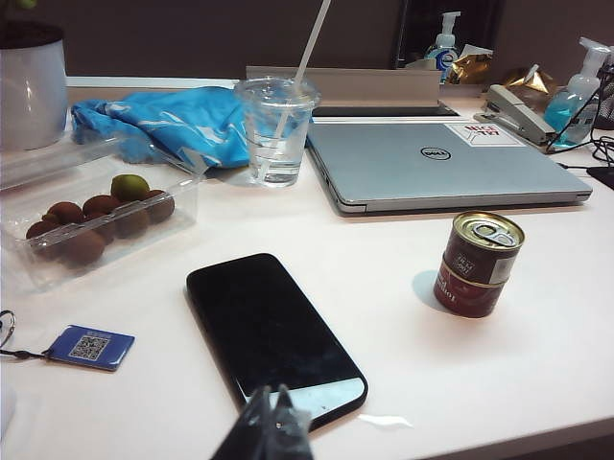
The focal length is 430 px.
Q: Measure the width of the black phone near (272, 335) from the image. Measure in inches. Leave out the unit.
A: 3.3
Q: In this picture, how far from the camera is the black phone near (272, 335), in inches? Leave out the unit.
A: 12.4
